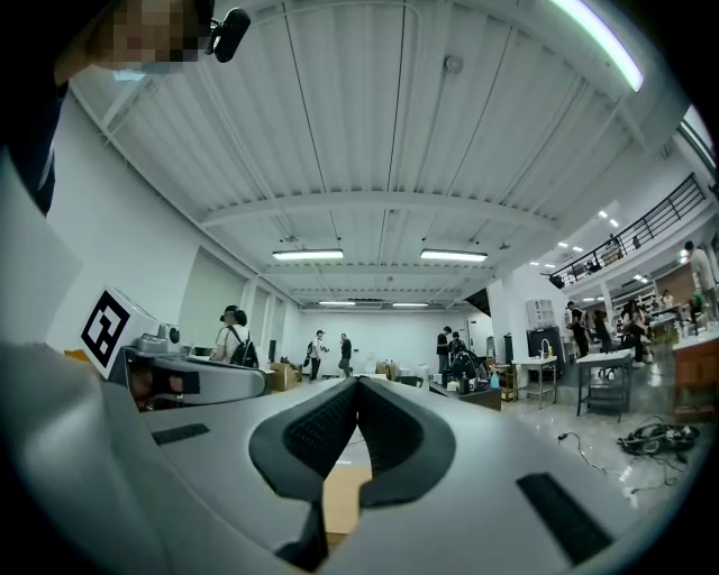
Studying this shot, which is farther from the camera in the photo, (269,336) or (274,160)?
(269,336)

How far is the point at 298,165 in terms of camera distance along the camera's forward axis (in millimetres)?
1433

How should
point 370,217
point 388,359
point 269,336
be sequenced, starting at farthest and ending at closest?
point 388,359 → point 269,336 → point 370,217

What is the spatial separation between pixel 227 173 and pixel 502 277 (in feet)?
16.880

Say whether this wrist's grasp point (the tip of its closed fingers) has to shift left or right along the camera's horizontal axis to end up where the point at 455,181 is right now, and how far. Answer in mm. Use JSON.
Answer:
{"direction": "right", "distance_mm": 1076}

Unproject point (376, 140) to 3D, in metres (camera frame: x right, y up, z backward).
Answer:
(0.153, 1.363, -1.207)

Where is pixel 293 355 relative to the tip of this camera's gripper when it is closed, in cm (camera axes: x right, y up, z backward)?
(-197.3, -182.1, -462.0)

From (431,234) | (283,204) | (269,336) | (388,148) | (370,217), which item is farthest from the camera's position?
(269,336)

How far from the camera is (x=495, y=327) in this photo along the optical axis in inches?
138.66

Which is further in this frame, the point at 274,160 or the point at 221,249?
the point at 221,249

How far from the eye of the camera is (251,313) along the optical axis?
340.1cm

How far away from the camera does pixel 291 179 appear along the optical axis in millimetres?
1588

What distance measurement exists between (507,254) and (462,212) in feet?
6.930

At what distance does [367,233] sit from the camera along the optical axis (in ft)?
8.299

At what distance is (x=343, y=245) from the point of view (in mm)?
2860

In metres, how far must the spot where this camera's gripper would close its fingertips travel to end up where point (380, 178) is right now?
1.988

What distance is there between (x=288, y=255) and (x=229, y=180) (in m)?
1.333

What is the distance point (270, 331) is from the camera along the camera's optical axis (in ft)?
13.613

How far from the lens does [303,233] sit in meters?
2.518

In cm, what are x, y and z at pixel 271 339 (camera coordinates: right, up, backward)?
(-244.1, -128.8, -427.8)

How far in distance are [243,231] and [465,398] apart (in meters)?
3.597

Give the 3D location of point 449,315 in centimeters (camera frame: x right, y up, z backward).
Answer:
(288.3, -70.1, -501.4)

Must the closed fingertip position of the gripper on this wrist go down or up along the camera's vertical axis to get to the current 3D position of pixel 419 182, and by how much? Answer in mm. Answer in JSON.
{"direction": "up", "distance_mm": 1279}

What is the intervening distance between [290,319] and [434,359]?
450.0cm

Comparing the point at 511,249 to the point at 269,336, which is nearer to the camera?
the point at 511,249

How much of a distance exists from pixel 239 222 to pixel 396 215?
2311mm

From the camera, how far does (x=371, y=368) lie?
4.587 metres
